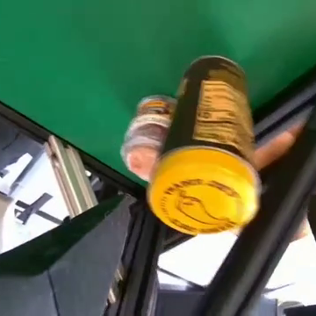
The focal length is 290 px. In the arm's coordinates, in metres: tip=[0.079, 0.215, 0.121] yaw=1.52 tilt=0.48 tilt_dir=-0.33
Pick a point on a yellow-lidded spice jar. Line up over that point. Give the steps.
Yellow-lidded spice jar: pixel (206, 167)
Where the gripper would land: (227, 165)
Offset right in the picture ~ -0.009 m
Offset up in the picture ~ -0.001 m
Picture right, in the arm's axes = (cos(yaw), sin(yaw)) = (cos(1.52), sin(1.52)) = (0.051, 0.999)
Picture up, in the arm's axes = (-sin(yaw), cos(yaw)) = (-0.999, 0.051)
Move = offset right * picture right + offset up * picture up = -0.009 * (0.051, 0.999) + (-0.001) * (-0.999, 0.051) = (0.001, -0.009) m
Goal = tip + move = (0.079, 0.215) + (0.001, -0.009) = (0.080, 0.206) m
Distance to move = sqrt(0.001**2 + (-0.009)**2) = 0.009 m
Lined up before the move (within 0.02 m)? 0.009 < 0.02, so yes
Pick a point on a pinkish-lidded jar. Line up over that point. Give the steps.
Pinkish-lidded jar: pixel (147, 140)
Where the gripper would land: (227, 165)
Offset right in the picture ~ -0.054 m
Offset up in the picture ~ -0.038 m, ignoring height (the point only appears above the landing spot because of the viewpoint)
Picture right, in the arm's axes = (cos(yaw), sin(yaw)) = (cos(1.52), sin(1.52)) = (0.051, 0.999)
Picture up, in the arm's axes = (-sin(yaw), cos(yaw)) = (-0.999, 0.051)
Move = offset right * picture right + offset up * picture up = -0.054 * (0.051, 0.999) + (-0.038) * (-0.999, 0.051) = (0.035, -0.056) m
Goal = tip + move = (0.079, 0.215) + (0.035, -0.056) = (0.114, 0.159) m
Distance to move = sqrt(0.035**2 + (-0.056)**2) = 0.066 m
Lined up before the move (within 0.02 m)? 0.066 >= 0.02, so no
